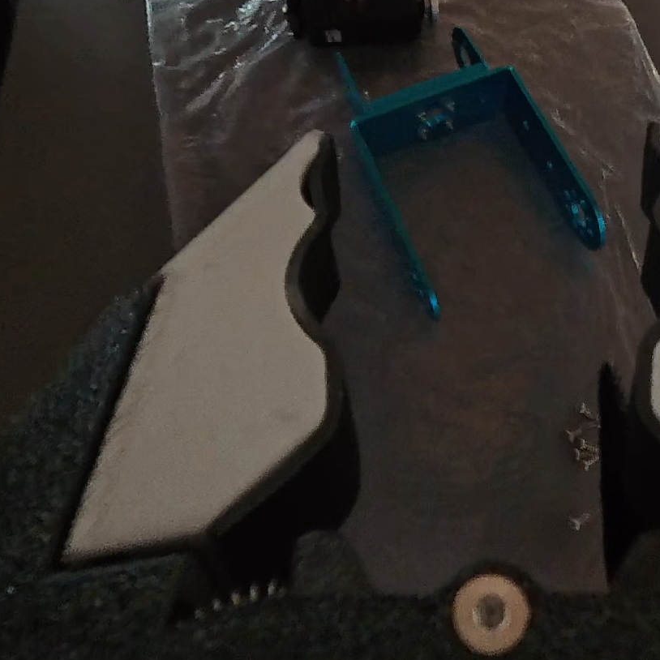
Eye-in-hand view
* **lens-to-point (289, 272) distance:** 9.7cm
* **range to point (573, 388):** 18.7cm
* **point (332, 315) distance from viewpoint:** 20.5cm
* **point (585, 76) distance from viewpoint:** 21.2cm
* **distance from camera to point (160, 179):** 22.6cm
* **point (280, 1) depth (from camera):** 23.9cm
